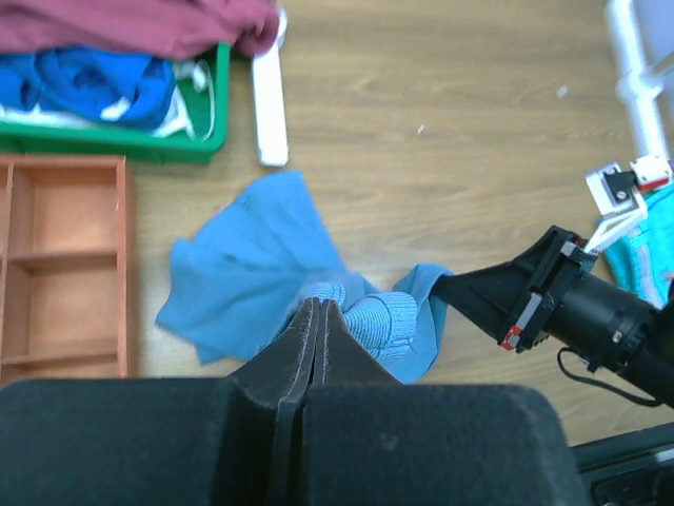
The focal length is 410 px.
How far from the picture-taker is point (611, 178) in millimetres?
295

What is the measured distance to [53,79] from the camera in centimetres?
38.6

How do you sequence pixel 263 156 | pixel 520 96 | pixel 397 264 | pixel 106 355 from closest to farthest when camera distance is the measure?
pixel 106 355 → pixel 263 156 → pixel 397 264 → pixel 520 96

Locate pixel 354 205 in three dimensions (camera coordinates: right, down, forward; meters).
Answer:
(0.017, -0.062, 0.481)

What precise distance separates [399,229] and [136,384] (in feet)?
1.524

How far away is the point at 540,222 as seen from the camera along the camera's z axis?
54.7 cm

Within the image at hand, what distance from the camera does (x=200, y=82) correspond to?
0.448 meters

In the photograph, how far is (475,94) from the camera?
0.579 metres

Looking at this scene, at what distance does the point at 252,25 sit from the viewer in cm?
43.0

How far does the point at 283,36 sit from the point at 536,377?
1.689 feet

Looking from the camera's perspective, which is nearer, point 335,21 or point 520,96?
point 335,21

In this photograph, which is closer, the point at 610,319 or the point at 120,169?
the point at 610,319

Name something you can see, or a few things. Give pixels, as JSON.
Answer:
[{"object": "ribbed band", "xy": [384, 316]}]

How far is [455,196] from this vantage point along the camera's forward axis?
522 mm

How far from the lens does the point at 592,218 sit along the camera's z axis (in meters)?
0.573

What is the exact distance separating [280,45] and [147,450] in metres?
0.554

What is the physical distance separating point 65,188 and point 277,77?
25.3 cm

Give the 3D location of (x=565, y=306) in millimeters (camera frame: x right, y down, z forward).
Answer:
(164, 35, 298)
